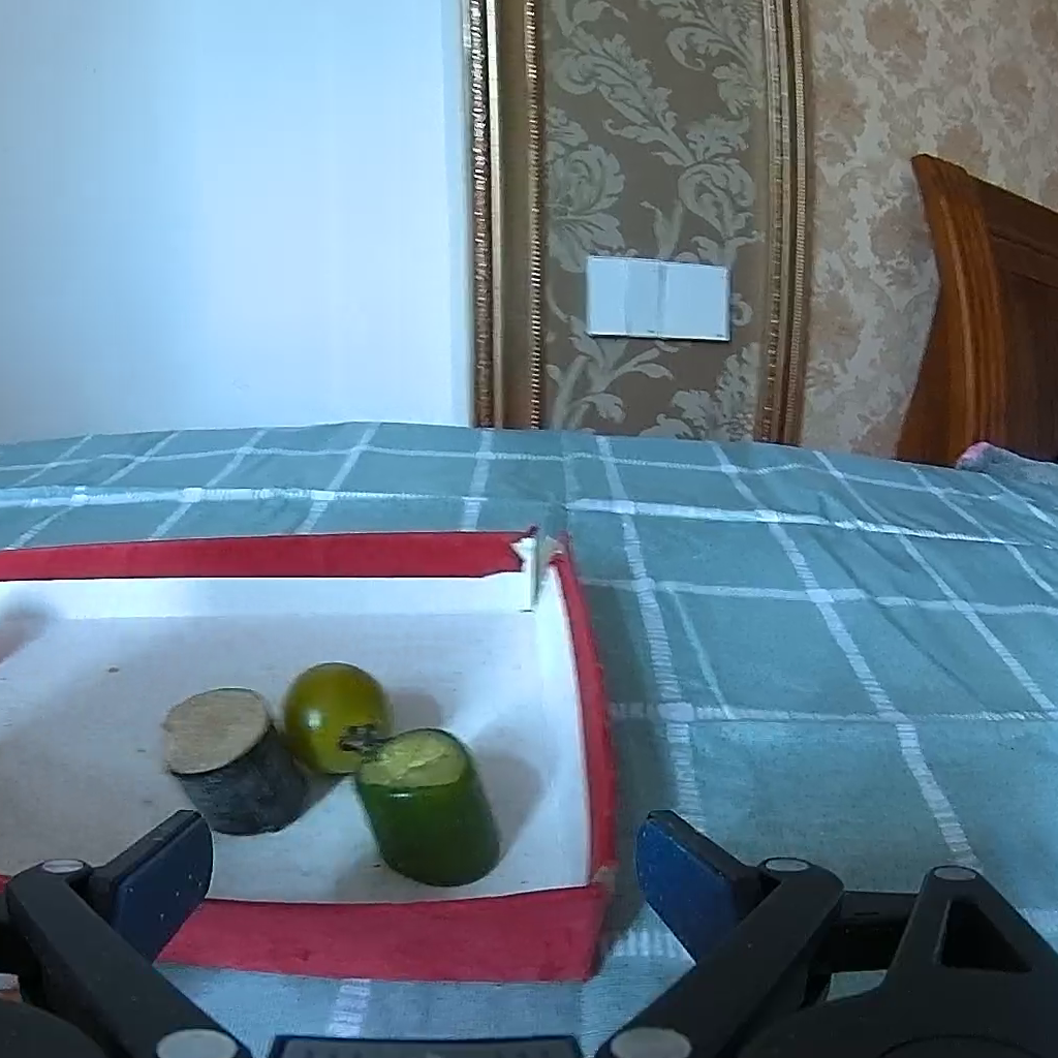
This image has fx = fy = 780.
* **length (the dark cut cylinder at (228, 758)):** 0.044 m
